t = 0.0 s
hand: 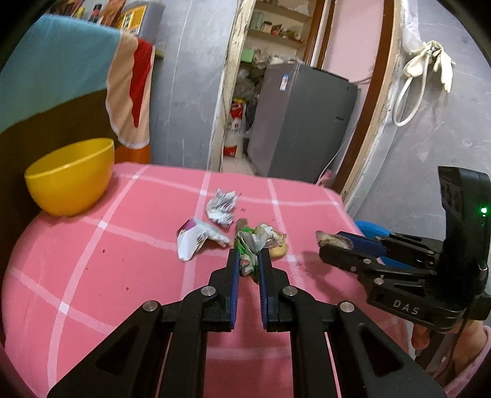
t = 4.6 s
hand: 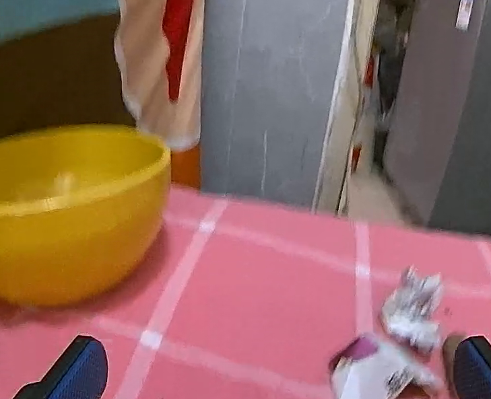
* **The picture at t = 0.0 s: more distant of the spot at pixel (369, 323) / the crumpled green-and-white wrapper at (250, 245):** the crumpled green-and-white wrapper at (250, 245)
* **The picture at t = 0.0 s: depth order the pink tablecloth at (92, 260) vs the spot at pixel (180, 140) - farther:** the spot at pixel (180, 140)
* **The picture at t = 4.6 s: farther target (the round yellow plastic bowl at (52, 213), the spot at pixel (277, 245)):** the spot at pixel (277, 245)
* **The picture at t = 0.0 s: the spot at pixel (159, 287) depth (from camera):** 0.13 metres
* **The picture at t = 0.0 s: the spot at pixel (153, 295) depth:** 0.13 metres
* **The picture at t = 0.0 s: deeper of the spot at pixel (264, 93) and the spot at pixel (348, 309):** the spot at pixel (264, 93)
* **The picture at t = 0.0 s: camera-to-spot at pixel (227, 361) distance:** 0.10 metres
